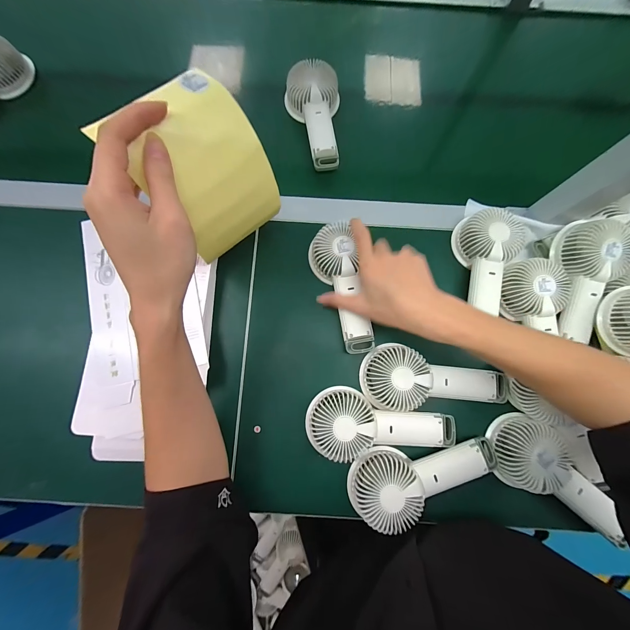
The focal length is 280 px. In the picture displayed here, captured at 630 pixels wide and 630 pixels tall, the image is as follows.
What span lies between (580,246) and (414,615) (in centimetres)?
43.8

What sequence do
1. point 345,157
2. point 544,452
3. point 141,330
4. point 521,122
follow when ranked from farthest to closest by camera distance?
point 345,157, point 521,122, point 544,452, point 141,330

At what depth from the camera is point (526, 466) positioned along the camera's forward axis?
325 millimetres

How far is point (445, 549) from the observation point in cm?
26.2

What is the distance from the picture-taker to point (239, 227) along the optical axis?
29.6 centimetres

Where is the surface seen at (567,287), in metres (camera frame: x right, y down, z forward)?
(0.336, -0.037, 0.367)

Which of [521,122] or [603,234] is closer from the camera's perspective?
[603,234]

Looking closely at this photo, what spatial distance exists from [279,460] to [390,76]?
0.960 metres

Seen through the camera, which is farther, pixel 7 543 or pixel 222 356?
pixel 7 543

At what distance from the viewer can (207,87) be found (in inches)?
8.89

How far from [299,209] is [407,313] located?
0.228m

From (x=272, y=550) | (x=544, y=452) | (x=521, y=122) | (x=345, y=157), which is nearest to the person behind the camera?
(x=544, y=452)

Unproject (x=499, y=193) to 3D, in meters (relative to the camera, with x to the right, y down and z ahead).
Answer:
(0.493, -0.325, 0.736)

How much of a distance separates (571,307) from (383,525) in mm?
366

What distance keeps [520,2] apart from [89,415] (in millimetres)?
947

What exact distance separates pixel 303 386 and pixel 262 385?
0.059m

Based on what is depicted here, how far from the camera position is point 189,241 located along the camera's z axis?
214 mm

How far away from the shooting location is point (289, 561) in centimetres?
72.5

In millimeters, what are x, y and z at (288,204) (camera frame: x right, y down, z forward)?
(-39, -163, 407)

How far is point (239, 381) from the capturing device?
379mm

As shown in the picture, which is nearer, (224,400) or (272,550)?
(224,400)

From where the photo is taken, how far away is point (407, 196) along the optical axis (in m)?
0.923

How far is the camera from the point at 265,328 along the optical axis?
40.3 centimetres
